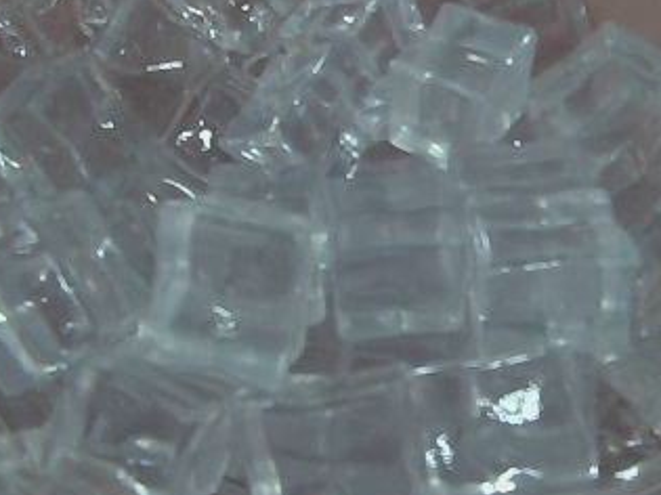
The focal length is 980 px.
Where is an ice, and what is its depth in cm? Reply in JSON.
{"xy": [462, 78], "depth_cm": 19.0}
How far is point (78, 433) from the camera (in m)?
0.143
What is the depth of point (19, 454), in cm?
13.6
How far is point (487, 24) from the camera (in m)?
0.195
